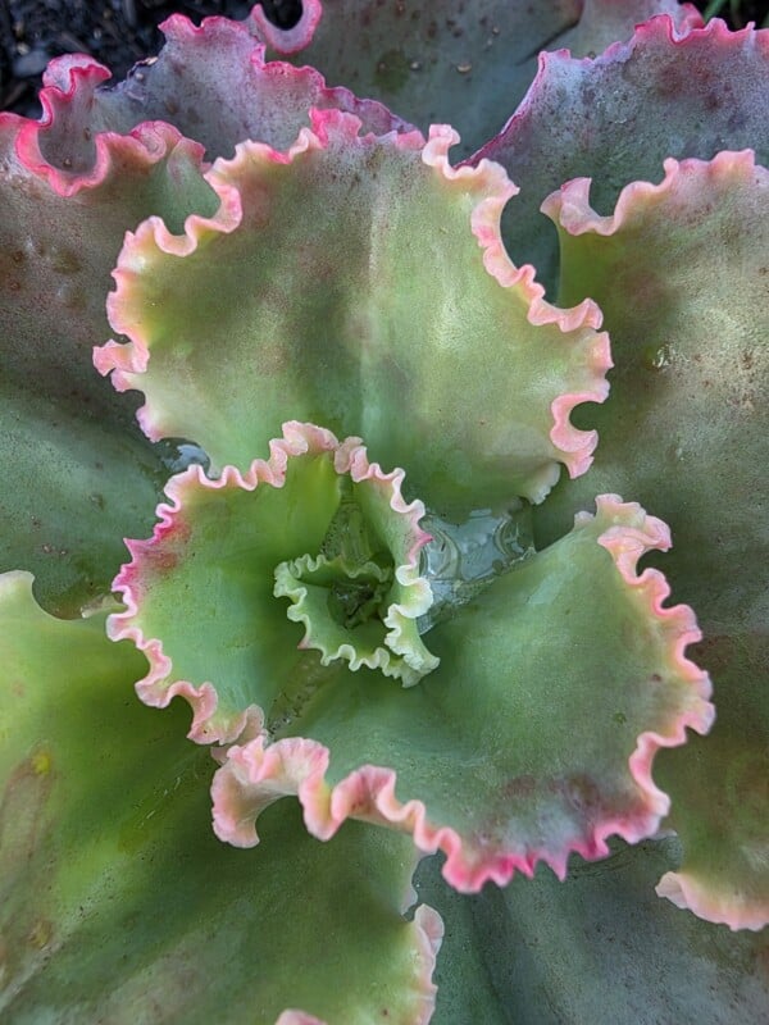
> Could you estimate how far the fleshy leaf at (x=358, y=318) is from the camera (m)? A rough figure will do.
0.34m
